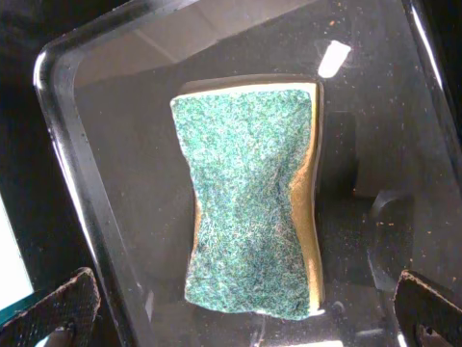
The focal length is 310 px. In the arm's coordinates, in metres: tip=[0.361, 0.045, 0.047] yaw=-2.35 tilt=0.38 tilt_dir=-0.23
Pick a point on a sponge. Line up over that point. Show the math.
Sponge: pixel (247, 193)
Going straight down, the gripper lands at: (258, 254)
Gap right in the image: about -0.004 m
Gap up in the image: about 0.024 m
Image right, in the arm's axes = (cos(yaw), sin(yaw)) = (cos(-2.35), sin(-2.35)) = (-0.703, -0.711)
Image up, in the arm's axes = (-sin(yaw), cos(yaw)) = (0.711, -0.703)
Move = gap right * image right + gap up * image up = -0.004 * (-0.703, -0.711) + 0.024 * (0.711, -0.703) = (0.020, -0.014) m
New position = tip + move = (0.361, 0.045) + (0.020, -0.014) = (0.381, 0.031) m
Length of the move = sqrt(0.020^2 + (-0.014)^2) = 0.024 m
Already lined up (within 0.02 m)? 0.024 >= 0.02, so no
